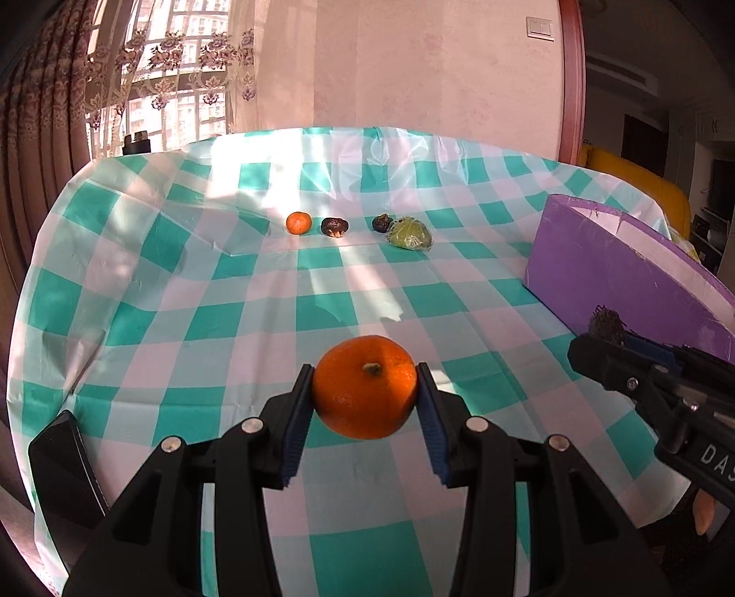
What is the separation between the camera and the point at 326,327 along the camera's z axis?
0.251 metres

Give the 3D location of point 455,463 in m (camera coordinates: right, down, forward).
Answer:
(0.024, 0.044, 0.065)

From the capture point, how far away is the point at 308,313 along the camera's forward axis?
0.871 feet

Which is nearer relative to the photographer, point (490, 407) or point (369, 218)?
point (490, 407)

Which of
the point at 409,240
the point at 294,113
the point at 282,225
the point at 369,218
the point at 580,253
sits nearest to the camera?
the point at 580,253

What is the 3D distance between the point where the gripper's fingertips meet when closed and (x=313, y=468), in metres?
0.072

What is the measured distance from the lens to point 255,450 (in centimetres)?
6.8

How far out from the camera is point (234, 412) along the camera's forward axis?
0.563ft

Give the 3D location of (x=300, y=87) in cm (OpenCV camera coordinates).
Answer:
(-23.4, -76.5, 77.6)

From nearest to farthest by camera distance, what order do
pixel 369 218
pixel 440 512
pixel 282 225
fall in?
1. pixel 440 512
2. pixel 282 225
3. pixel 369 218

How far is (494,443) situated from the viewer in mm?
66

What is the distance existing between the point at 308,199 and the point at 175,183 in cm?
23.3

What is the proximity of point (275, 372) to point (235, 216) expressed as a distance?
0.854 feet

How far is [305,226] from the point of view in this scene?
42.2 centimetres

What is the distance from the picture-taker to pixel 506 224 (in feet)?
1.545

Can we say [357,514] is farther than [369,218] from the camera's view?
No

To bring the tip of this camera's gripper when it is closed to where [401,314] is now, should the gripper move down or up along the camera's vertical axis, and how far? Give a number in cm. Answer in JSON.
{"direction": "up", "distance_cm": 2.2}

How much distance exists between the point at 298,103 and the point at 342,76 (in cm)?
20.5

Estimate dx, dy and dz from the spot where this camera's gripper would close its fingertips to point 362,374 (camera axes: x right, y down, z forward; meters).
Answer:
(-0.001, -0.009, -0.032)

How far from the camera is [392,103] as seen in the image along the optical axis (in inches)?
33.85

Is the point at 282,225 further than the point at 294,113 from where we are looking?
No

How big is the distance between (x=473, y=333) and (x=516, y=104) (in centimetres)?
82.3

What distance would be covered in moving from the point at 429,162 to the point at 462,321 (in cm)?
38.6

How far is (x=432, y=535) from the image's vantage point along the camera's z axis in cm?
11.0

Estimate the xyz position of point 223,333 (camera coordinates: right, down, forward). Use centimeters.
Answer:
(-13.3, 2.9, 23.9)

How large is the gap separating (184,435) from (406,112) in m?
1.081

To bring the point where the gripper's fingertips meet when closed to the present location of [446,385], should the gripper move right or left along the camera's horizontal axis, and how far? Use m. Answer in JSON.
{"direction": "right", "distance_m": 0.060}
